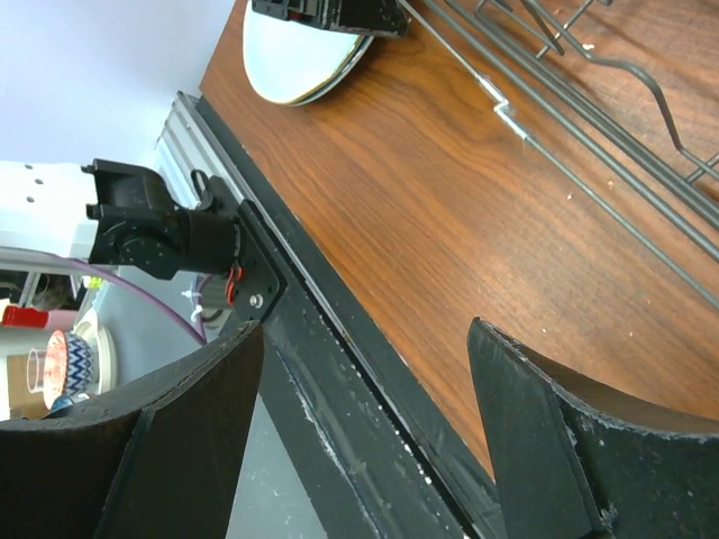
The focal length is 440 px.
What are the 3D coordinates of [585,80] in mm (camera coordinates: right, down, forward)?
(124, -113, 251)

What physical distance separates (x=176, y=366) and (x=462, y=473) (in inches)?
9.06

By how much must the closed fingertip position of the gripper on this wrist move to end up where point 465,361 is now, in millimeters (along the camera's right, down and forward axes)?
(64, 37, 137)

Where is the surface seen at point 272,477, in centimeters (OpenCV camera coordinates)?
(-8.7, 18.2, 39.7)

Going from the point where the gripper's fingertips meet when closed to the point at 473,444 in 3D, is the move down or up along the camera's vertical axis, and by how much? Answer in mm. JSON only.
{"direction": "down", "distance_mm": 87}

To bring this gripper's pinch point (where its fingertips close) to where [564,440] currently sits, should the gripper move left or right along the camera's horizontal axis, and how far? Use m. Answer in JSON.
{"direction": "right", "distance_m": 0.036}

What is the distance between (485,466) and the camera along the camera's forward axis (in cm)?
26.9

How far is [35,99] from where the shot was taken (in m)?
0.539

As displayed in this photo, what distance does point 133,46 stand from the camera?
1.816 feet

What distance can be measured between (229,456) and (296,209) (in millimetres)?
329

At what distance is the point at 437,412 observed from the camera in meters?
0.296

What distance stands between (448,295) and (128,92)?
1.773 ft

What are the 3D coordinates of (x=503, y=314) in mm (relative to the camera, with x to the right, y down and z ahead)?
(83, 24, 272)

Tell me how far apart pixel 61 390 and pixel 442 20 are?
679 mm

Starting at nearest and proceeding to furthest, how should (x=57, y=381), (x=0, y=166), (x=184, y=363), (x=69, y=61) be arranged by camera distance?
(x=184, y=363) < (x=0, y=166) < (x=69, y=61) < (x=57, y=381)

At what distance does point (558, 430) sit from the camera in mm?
80

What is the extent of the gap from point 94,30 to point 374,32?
0.420 metres

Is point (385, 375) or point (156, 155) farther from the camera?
point (156, 155)

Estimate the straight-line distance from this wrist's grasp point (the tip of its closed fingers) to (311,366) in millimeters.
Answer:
241

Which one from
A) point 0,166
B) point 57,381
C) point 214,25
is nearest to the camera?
point 0,166

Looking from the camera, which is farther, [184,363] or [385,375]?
[385,375]

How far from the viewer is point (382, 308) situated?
0.338 m

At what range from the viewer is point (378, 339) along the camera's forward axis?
33.8 centimetres

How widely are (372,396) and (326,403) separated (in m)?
0.049

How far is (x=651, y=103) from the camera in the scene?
0.744 ft

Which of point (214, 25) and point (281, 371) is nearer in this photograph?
point (281, 371)

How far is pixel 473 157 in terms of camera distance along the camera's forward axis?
11.70 inches
